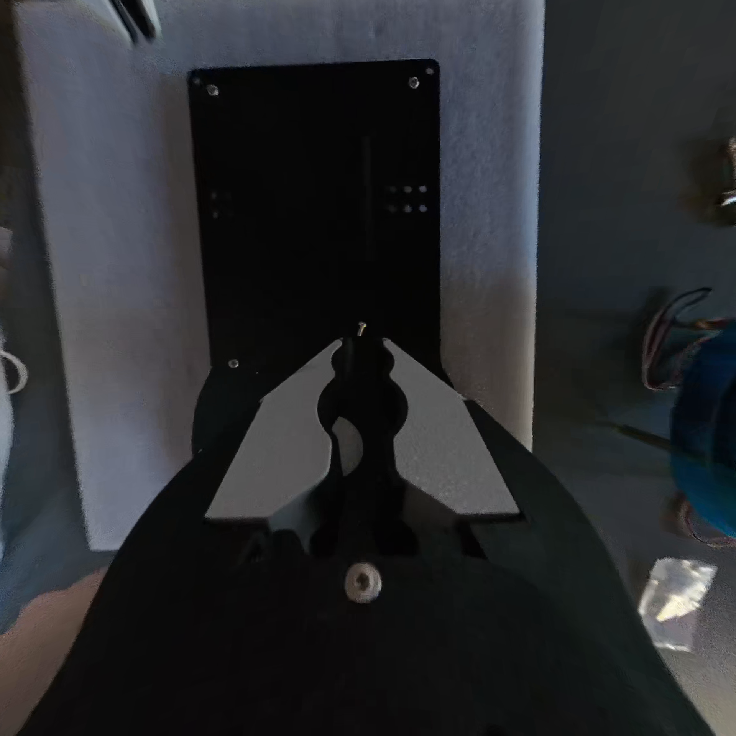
Q: At what distance from the camera does the spot at 200,228 appear?
A: Relative to the camera, the spot at 200,228 sits at a depth of 168 mm.
Q: Depth of the spot at 14,494 from the viewer?
A: Seen from the camera, the spot at 14,494 lies at a depth of 197 mm.
Q: How far into the scene is the spot at 46,182, counting from the camera?
A: The distance between the camera and the spot at 46,182 comes out to 174 mm.
Q: how far between the spot at 400,74 and the spot at 171,247
A: The actual distance between the spot at 400,74 and the spot at 171,247 is close to 154 mm.
Q: i need the depth for the spot at 669,247
A: The distance between the camera and the spot at 669,247 comes out to 179 mm.
